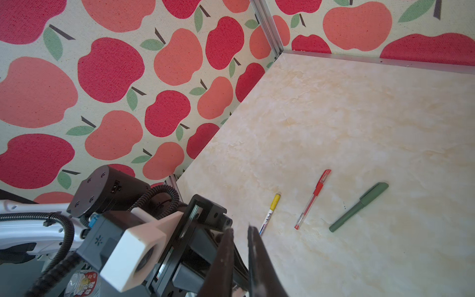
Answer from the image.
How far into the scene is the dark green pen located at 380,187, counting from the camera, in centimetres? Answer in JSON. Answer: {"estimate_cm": 32.7}
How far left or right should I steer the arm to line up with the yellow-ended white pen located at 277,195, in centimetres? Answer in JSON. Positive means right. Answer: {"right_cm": 10.0}
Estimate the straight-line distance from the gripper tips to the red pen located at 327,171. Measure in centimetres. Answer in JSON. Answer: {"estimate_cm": 36.7}
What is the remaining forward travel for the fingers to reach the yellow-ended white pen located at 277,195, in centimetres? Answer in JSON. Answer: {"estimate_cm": 26.8}
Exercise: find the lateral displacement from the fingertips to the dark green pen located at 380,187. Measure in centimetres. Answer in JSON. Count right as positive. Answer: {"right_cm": 27.7}
